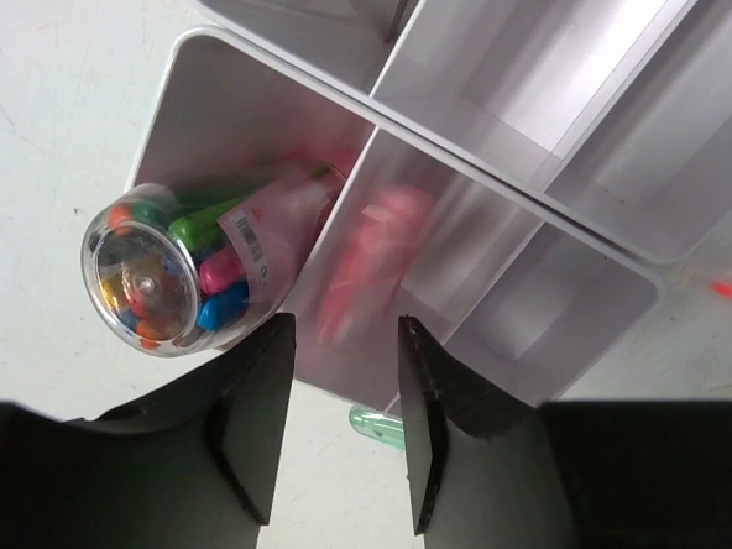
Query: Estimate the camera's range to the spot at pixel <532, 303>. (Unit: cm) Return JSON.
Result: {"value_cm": 24}
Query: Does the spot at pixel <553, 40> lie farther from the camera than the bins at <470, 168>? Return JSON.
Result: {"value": true}
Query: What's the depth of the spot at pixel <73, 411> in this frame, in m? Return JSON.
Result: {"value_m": 0.42}
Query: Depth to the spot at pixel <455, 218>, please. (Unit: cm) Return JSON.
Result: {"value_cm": 24}
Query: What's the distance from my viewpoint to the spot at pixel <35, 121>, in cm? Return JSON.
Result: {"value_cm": 32}
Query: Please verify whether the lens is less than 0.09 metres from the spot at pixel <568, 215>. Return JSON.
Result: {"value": false}
